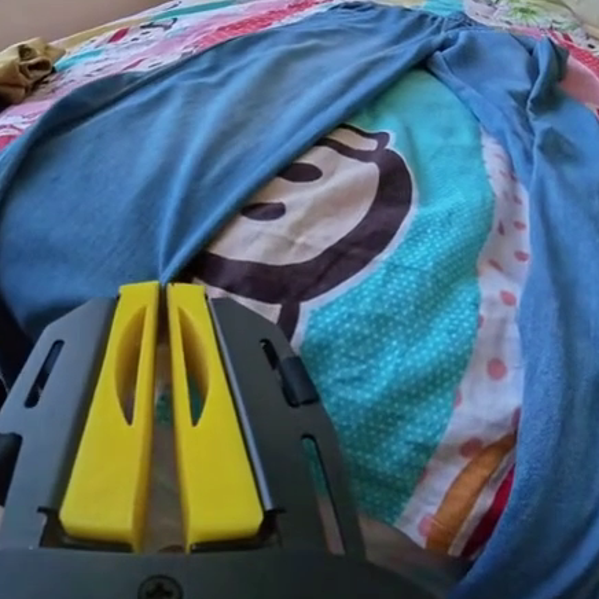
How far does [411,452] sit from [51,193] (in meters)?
0.280

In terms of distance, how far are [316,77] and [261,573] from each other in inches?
16.35

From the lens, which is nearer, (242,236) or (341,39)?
(242,236)

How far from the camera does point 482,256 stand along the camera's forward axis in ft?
0.654

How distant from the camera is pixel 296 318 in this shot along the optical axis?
0.175 metres

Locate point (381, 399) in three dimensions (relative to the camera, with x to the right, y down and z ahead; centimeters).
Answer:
(3.5, 3.9, 15.8)

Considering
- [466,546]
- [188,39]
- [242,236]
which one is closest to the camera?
[466,546]

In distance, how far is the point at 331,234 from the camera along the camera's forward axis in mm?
202

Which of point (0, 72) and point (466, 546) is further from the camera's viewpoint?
point (0, 72)

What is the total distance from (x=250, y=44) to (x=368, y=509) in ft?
1.704

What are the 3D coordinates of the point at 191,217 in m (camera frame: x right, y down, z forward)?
(-0.060, -0.047, 0.212)

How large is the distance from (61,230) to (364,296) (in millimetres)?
192

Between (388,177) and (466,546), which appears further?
(388,177)

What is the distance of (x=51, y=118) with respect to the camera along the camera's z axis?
284 mm

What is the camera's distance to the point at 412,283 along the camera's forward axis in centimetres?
17.9

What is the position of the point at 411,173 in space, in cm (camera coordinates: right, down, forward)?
(7.4, -7.6, 24.0)

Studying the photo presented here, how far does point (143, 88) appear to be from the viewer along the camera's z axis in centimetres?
35.2

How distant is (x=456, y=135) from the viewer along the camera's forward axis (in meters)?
0.304

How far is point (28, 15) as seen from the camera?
1062 mm

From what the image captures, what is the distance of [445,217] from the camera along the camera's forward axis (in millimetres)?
209

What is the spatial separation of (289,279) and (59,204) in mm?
175

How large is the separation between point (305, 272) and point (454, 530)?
0.133 m

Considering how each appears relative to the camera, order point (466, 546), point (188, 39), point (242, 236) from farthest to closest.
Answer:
point (188, 39) > point (242, 236) > point (466, 546)
